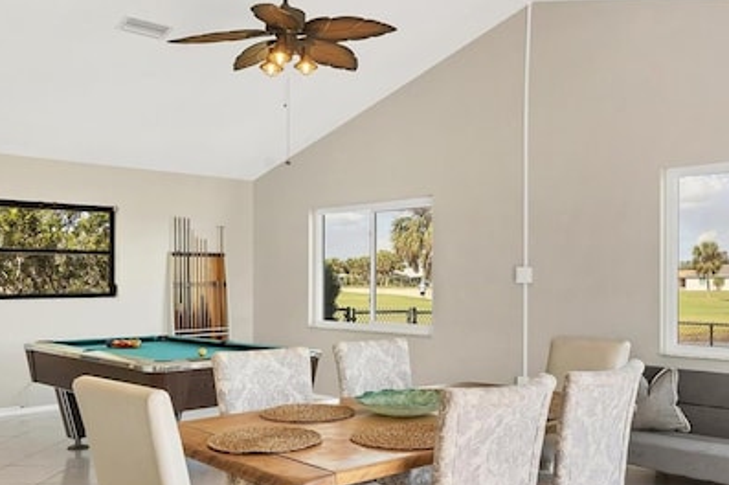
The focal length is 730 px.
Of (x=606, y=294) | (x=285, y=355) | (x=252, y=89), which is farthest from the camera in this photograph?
(x=252, y=89)

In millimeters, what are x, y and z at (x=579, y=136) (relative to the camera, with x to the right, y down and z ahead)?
(1559, -762, 5259)

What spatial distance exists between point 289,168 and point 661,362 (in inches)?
173

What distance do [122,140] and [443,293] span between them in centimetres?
325

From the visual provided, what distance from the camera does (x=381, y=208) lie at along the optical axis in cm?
687

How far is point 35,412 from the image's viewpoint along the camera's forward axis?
677cm

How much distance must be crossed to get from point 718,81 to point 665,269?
48.8 inches

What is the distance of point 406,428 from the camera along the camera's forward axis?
2693 millimetres

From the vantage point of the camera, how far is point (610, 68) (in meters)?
5.10

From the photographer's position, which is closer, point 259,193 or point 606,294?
point 606,294

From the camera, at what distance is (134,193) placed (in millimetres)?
7430

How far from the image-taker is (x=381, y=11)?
17.8 ft

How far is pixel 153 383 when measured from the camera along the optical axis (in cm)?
430

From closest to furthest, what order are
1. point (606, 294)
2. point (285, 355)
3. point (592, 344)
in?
point (285, 355) → point (592, 344) → point (606, 294)

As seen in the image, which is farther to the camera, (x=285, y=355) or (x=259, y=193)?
(x=259, y=193)

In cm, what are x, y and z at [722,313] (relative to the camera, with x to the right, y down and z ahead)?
(234, 46, 463)

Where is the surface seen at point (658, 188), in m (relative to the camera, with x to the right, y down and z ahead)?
(1.98, -0.36, 4.83)

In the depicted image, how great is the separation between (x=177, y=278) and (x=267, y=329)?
1086 millimetres

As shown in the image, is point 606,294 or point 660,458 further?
point 606,294

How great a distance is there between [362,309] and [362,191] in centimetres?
113

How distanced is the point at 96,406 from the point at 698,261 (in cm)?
400

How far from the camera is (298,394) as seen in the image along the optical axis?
344 centimetres

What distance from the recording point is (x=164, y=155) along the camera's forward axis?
7.31 metres
